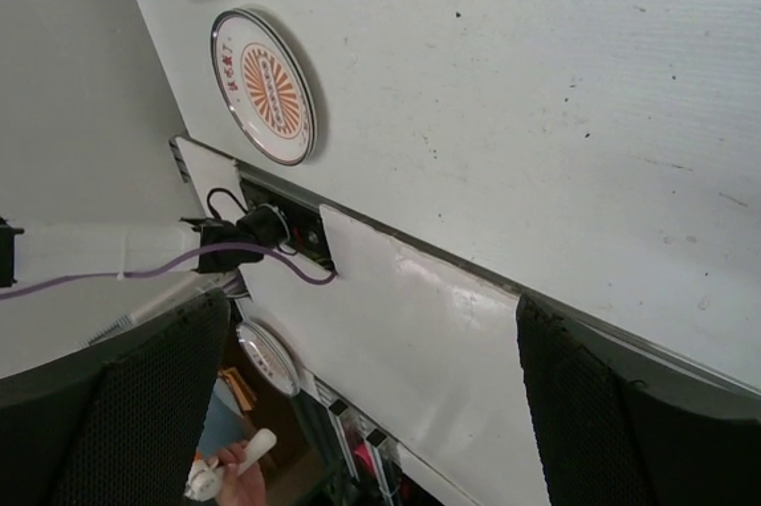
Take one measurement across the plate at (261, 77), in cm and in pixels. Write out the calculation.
Real size: about 17.8 cm
Edge pixels: (231, 9), (296, 163)
Size in pixels = sqrt((296 - 231)^2 + (163 - 9)^2) = 167 px
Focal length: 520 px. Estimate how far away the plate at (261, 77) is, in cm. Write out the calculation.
Depth = focal length * real size / size in pixels = 520 * 17.8 / 167 = 55.4 cm
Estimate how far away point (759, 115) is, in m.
0.278
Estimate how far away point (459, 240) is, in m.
0.512
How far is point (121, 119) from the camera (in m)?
0.869
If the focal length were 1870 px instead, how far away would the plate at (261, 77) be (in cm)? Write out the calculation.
Depth = focal length * real size / size in pixels = 1870 * 17.8 / 167 = 199.3 cm
